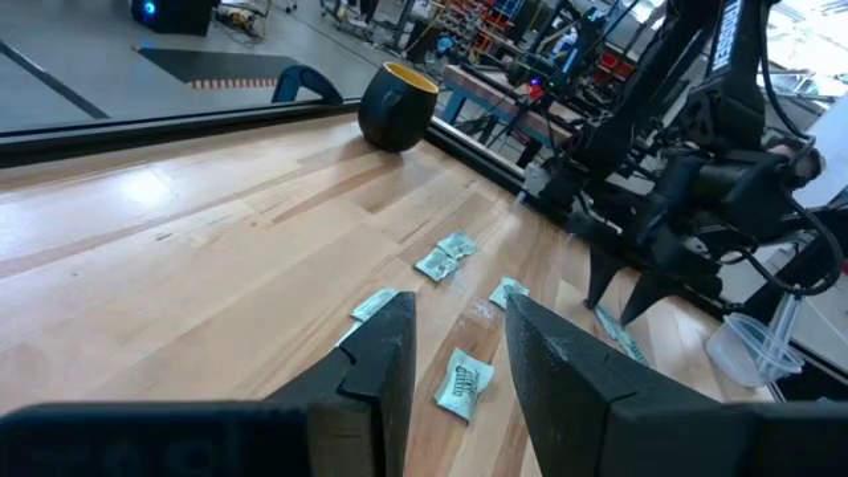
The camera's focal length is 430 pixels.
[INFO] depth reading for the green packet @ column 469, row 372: 33.1 cm.
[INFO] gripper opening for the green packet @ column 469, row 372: 2.7 cm.
